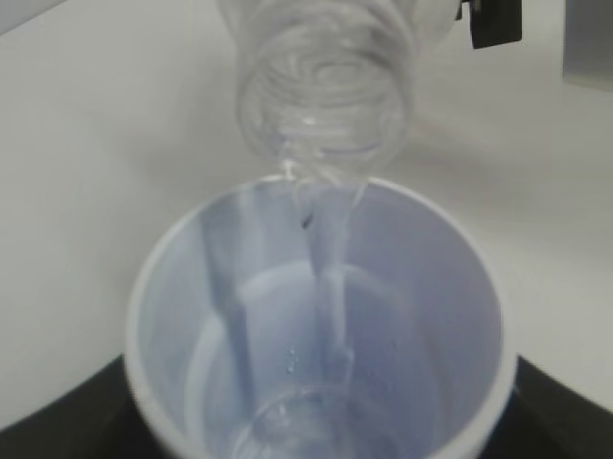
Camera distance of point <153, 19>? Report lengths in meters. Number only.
0.375
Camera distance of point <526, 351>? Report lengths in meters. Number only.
0.194
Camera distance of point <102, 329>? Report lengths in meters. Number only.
0.216
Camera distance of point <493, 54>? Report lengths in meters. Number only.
0.313
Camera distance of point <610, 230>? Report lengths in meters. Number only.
0.225
